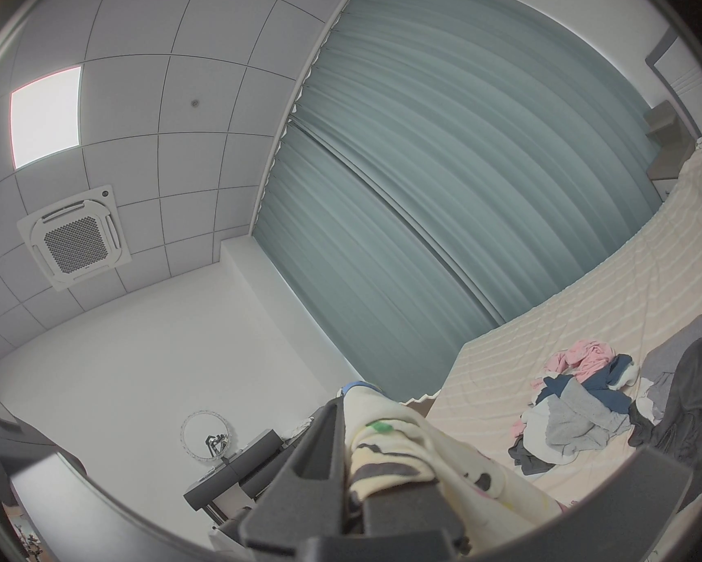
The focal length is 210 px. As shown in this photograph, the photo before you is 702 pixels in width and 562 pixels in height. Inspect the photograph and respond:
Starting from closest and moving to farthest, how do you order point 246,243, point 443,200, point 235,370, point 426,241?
1. point 443,200
2. point 426,241
3. point 235,370
4. point 246,243

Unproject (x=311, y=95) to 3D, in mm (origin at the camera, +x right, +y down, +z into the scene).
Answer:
(-340, -1668, 1519)

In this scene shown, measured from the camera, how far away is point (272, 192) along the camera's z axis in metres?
2.246

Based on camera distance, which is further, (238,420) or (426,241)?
(238,420)

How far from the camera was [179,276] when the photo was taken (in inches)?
89.44

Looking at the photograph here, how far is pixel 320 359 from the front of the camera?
221.7 cm

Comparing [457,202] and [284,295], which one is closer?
[457,202]

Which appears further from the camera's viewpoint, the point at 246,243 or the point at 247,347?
the point at 246,243

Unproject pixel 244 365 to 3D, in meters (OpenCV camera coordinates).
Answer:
(-1.180, 0.926, 2.076)

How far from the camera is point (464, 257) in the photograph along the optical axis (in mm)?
1283

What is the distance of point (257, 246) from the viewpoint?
8.880ft

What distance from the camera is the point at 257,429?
5.711 feet

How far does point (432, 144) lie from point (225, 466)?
2.853m

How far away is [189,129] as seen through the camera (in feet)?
3.953

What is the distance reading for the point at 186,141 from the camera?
1.259 metres

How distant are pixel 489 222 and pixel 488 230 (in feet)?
0.154

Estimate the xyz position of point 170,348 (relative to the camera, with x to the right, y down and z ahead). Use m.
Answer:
(-1.945, 0.708, 1.764)

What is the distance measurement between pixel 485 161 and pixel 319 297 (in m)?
1.920

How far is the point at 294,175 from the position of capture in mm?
1955

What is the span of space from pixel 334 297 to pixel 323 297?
168 mm

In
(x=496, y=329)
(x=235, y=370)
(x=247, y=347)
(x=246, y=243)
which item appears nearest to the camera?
(x=496, y=329)

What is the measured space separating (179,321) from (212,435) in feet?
4.277

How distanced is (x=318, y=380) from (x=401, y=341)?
3.162 feet
